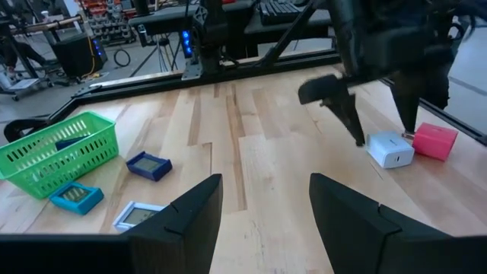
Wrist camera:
### From the camera's view, which way would the white cube-like block near column 389, row 149 have to be slid to move it away from the gripper, right or left?
right

### Which side should I shove the white cube-like block near column 389, row 149 from, left or right, so it slides out of the frame across the more distant side edge?
right

